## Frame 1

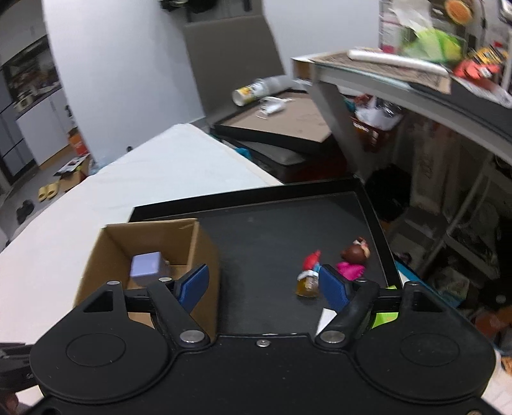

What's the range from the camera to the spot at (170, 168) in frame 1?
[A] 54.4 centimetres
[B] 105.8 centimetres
[A]
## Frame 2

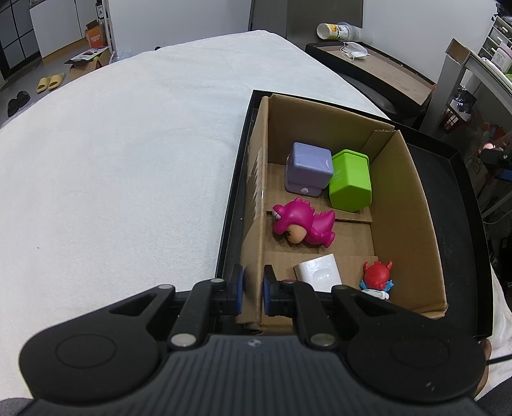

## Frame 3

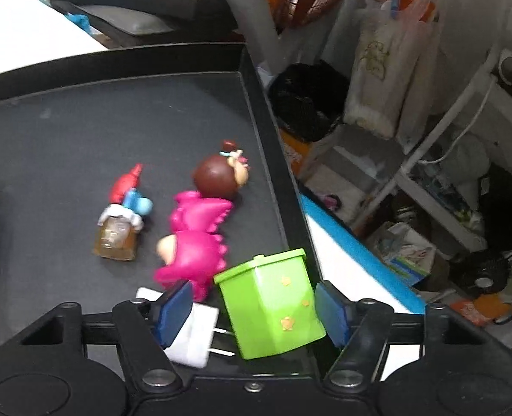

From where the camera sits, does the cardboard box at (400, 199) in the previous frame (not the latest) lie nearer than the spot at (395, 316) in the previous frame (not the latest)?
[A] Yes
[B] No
[B]
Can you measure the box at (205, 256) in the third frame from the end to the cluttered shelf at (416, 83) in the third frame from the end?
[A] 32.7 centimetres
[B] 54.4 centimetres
[A]
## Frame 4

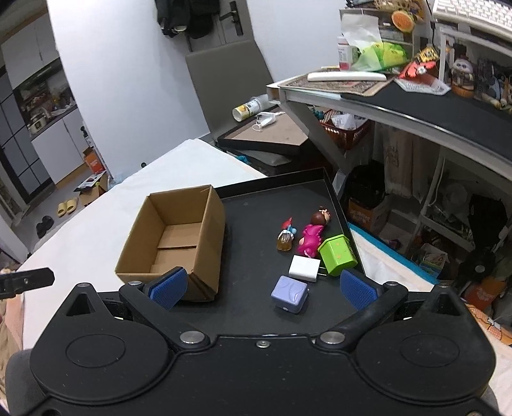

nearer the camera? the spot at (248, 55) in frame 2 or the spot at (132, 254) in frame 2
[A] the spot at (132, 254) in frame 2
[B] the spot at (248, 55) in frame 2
[A]
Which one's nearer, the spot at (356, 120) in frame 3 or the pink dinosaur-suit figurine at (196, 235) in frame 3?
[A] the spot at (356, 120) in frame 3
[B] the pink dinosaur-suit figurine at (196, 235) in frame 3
[B]
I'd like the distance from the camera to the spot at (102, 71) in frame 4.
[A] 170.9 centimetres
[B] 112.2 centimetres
[B]
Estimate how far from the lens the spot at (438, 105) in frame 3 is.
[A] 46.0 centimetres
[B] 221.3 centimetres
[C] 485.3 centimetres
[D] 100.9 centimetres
[A]
